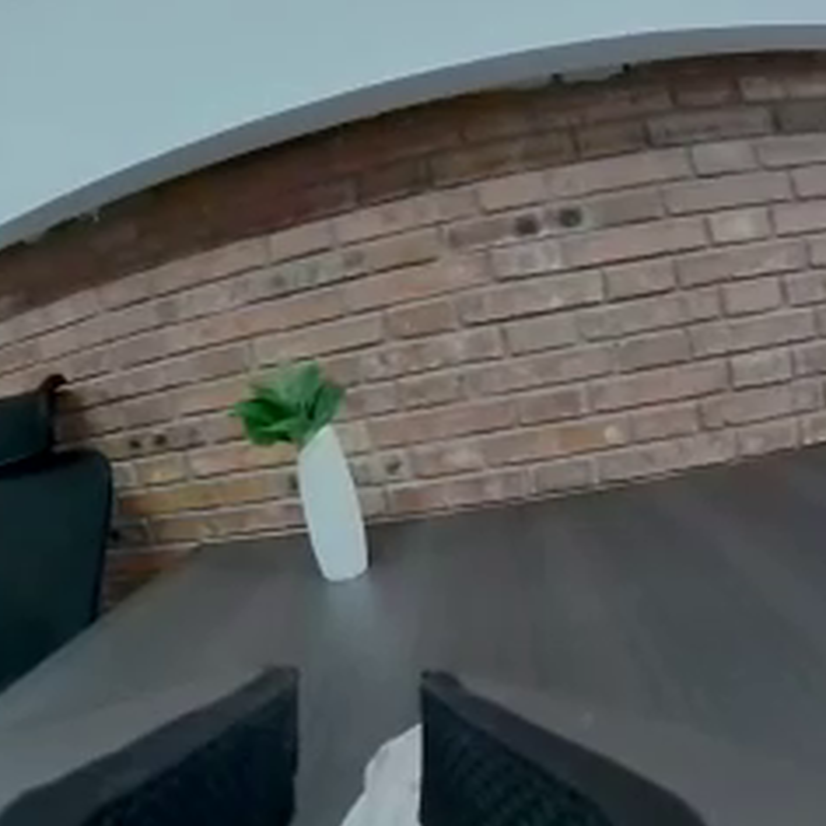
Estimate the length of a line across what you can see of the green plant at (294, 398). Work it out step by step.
True size ≈ 12.3 cm
Edge pixels: (252, 441), (319, 375)
Size in pixels = sqrt((319 - 252)^2 + (441 - 375)^2) = 94 px
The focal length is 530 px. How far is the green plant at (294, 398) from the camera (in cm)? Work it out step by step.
Distance from the camera = focal length * true size / size in pixels = 530 * 12.3 / 94 = 69.4 cm
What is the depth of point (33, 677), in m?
0.549
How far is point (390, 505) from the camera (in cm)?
91.8
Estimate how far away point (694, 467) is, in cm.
80.1
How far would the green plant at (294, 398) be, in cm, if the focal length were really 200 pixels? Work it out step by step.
Distance from the camera = focal length * true size / size in pixels = 200 * 12.3 / 94 = 26.2 cm
